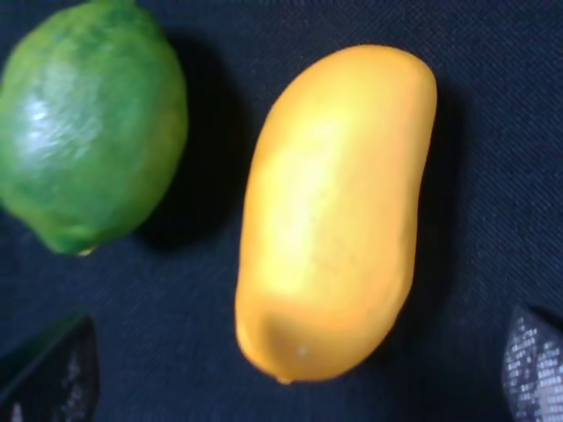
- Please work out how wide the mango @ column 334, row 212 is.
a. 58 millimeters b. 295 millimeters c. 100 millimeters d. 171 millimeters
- a.
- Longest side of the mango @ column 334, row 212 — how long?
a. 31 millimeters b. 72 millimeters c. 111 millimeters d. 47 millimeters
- c.
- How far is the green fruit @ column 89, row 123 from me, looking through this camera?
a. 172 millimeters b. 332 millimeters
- a.
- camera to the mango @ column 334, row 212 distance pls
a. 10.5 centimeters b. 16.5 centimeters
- b.
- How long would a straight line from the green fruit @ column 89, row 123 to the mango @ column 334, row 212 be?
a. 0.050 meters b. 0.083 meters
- b.
